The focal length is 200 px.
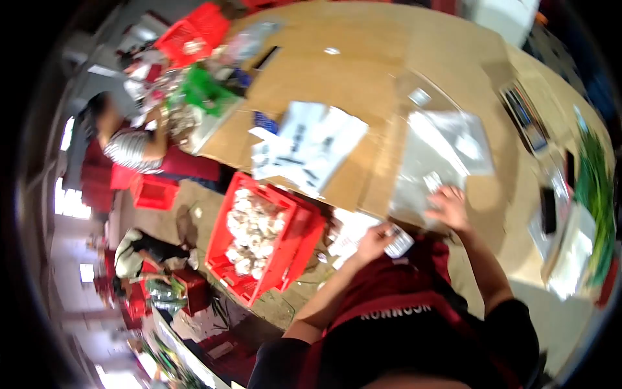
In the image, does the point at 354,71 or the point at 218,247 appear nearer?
the point at 354,71

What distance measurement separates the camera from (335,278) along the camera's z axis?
0.407 meters

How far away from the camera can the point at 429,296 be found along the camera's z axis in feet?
0.825

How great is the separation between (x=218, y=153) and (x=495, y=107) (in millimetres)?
1167

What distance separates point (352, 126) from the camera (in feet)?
1.980

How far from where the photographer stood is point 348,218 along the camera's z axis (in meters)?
1.265

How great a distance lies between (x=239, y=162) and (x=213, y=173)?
755mm

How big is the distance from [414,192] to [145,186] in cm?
291.1

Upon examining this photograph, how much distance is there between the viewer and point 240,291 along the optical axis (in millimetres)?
937

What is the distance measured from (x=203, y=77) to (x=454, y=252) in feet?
5.716

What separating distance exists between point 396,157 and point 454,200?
21.3 cm

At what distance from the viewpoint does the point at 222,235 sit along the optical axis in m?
1.073

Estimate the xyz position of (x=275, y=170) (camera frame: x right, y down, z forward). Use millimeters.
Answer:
(-179, -86, 674)

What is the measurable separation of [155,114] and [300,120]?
1044 millimetres

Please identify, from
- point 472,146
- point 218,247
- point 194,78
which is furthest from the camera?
point 218,247

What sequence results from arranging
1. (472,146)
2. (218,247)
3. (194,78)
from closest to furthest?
1. (472,146)
2. (194,78)
3. (218,247)

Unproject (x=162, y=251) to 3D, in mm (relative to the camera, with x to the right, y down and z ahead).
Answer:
(-1765, 612, 1533)

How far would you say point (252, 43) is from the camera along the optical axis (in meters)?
0.927

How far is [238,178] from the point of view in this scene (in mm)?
1046

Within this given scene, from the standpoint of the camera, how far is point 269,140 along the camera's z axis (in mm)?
711

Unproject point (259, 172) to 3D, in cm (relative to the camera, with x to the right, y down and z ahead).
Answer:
(-24.8, -8.1, 70.1)

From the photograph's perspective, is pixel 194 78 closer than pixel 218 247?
Yes
